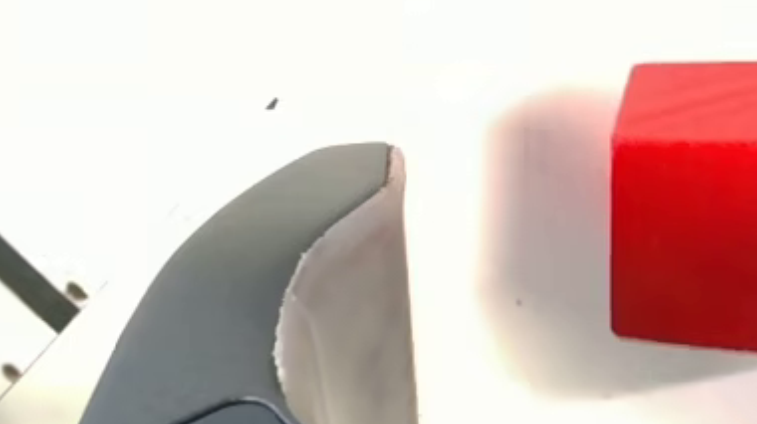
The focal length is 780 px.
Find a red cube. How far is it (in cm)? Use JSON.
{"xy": [746, 206], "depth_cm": 12.0}
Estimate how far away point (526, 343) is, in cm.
20.1
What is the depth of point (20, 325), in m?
0.278
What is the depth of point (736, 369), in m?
0.182
